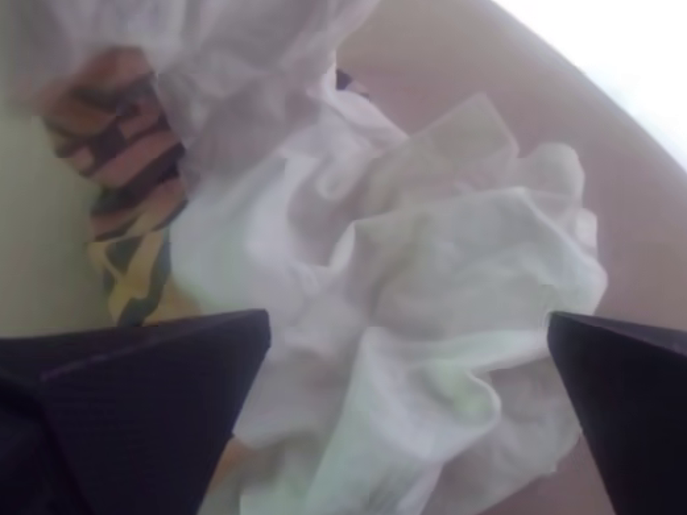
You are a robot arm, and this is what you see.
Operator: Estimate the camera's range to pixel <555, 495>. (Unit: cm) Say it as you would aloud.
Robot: Twenty centimetres.
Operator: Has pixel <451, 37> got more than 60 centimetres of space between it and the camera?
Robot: No.
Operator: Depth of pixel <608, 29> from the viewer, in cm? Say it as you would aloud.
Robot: Forty-one centimetres.
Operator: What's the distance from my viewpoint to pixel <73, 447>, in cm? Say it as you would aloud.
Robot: Five centimetres.
